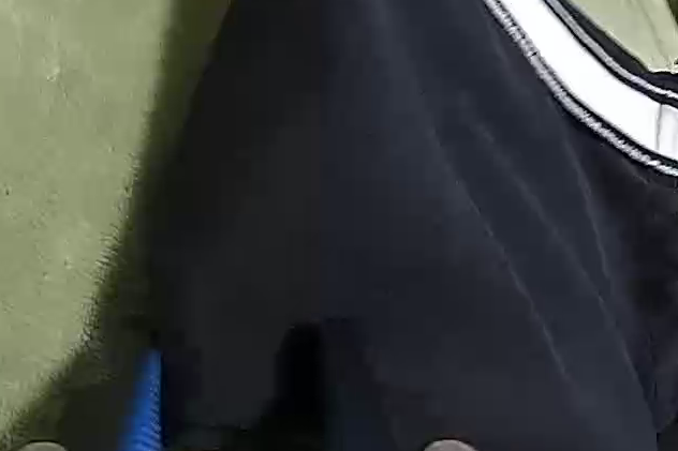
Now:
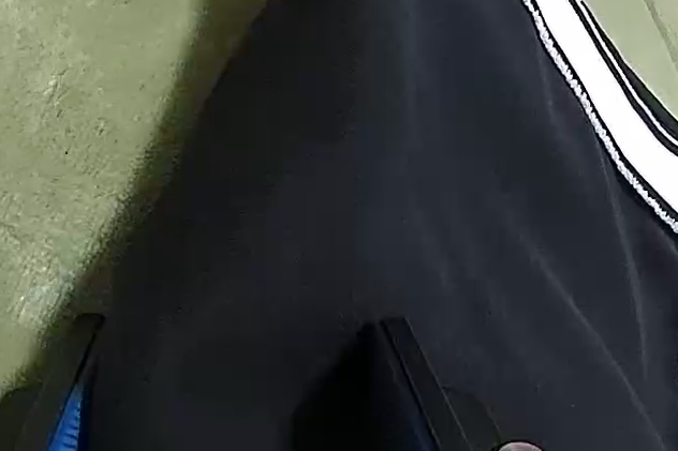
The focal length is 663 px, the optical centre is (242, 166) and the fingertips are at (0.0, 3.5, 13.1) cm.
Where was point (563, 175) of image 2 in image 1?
[517, 114]
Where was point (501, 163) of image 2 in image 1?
[451, 105]
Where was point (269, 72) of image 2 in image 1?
[240, 44]
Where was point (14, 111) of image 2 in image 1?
[27, 95]
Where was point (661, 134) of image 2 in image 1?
[612, 68]
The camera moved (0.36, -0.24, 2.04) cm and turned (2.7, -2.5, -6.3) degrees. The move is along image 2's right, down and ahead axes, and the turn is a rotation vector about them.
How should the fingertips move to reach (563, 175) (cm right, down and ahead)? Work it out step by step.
Same point in image 1: (517, 114)
Lens distortion: too large to triangulate
Estimated depth ≈ 19.0 cm
Right of the camera ≈ 10.0 cm
Down from the camera ≈ 0.3 cm
From the fingertips = (right, down, depth) - fingertips = (10.0, 0.3, 19.0) - (0.0, 3.5, 13.1) = (10.0, -3.2, 5.9) cm
Would the fingertips close on that exact spot? no
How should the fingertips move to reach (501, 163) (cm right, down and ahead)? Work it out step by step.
Same point in image 1: (451, 105)
Lens distortion: too large to triangulate
Estimated depth ≈ 17.6 cm
Right of the camera ≈ 7.3 cm
Down from the camera ≈ -0.1 cm
From the fingertips = (right, down, depth) - fingertips = (7.3, -0.1, 17.6) - (0.0, 3.5, 13.1) = (7.3, -3.6, 4.5) cm
Would the fingertips close on that exact spot? no
